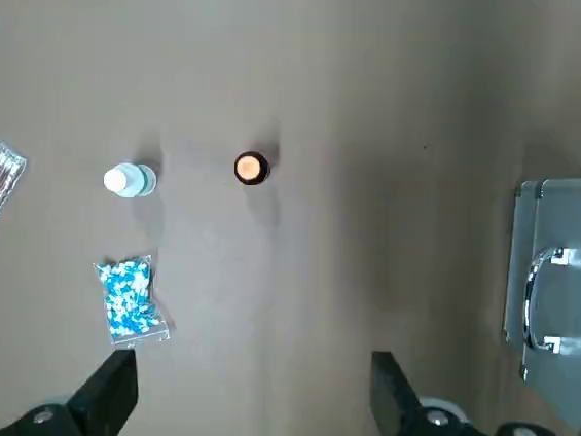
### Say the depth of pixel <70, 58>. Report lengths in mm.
Roughly 576 mm.

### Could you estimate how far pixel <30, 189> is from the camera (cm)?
Roughly 59.1 cm.

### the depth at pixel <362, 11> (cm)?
Roughly 57.6 cm.

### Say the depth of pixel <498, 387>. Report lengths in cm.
Roughly 62.6 cm.

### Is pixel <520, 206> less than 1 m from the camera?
Yep.

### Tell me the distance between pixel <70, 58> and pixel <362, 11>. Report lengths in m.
Roughly 0.429 m.

